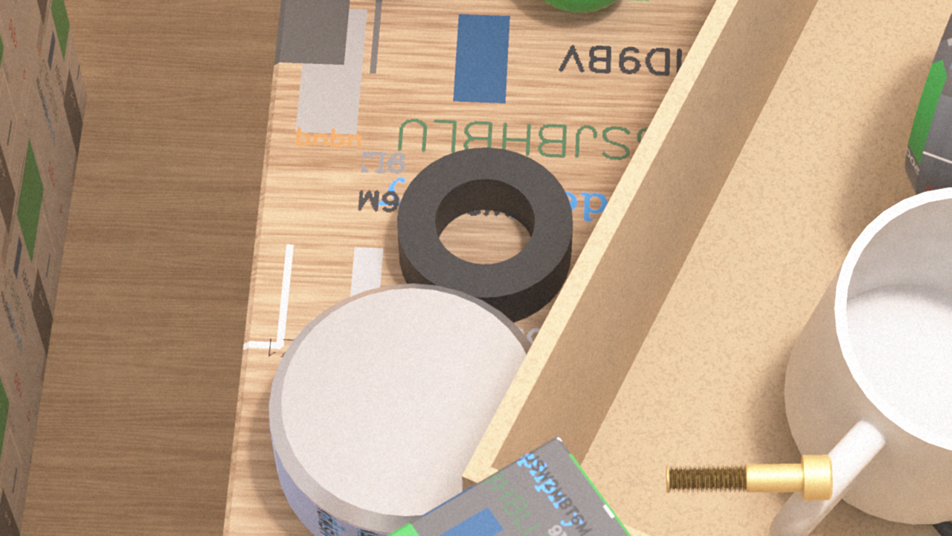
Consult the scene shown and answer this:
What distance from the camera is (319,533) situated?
776 millimetres

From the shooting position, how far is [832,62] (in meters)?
0.87

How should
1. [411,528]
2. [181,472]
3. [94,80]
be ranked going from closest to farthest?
[411,528], [181,472], [94,80]

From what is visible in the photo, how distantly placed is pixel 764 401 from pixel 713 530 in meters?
0.05

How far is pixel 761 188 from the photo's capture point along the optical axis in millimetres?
846

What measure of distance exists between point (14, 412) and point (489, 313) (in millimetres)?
974

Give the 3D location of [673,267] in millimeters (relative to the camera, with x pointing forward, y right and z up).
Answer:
(816, 63, 0)

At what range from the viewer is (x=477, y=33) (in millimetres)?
883

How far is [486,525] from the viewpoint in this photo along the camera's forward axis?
54.9 centimetres

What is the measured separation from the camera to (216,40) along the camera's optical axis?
194.8cm

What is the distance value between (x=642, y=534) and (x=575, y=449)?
0.12 m

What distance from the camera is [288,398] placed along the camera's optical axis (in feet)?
2.53

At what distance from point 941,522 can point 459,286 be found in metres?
0.17

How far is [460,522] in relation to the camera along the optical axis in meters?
0.55

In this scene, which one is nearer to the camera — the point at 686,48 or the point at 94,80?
the point at 686,48

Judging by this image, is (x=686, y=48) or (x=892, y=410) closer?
(x=892, y=410)

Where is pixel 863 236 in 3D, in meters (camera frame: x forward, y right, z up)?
(0.726, 0.109, 0.009)
